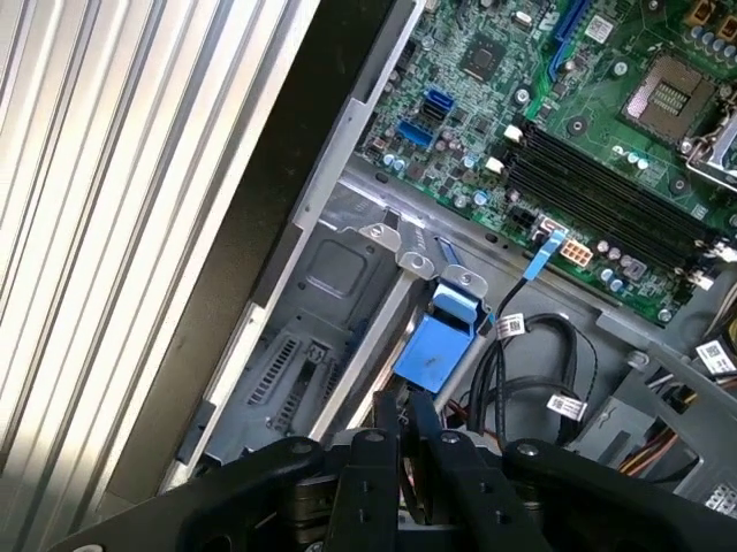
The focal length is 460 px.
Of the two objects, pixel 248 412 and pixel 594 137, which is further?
pixel 594 137

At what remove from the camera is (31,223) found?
1.132 feet

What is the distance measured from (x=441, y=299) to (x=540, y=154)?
6.58 inches

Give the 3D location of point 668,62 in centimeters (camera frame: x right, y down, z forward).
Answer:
(17.8, -13.1, 26.8)

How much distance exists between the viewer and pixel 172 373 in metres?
0.166

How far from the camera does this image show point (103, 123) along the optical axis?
32.1 cm

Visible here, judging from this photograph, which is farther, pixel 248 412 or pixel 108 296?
pixel 108 296

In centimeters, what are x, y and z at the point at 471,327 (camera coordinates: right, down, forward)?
(4.0, 1.8, 17.7)

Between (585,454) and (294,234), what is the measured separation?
0.811 ft

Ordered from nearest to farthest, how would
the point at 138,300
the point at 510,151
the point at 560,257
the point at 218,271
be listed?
the point at 218,271 → the point at 510,151 → the point at 560,257 → the point at 138,300

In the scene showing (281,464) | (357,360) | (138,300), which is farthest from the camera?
(138,300)

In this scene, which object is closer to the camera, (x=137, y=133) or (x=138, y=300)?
(x=137, y=133)

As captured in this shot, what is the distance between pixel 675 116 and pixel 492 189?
0.382 ft

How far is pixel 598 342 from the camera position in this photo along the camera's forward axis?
1.074 ft

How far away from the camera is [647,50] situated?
10.56 inches

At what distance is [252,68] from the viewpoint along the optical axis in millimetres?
305

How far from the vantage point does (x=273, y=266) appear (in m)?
0.158

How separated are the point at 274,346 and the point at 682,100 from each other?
298mm

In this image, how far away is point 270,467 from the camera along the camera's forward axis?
4.01 inches

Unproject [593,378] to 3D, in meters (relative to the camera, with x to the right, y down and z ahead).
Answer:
(0.152, 0.066, 0.307)

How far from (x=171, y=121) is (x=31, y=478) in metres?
0.346

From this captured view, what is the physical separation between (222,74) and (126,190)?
4.38 inches

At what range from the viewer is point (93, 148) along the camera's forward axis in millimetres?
326
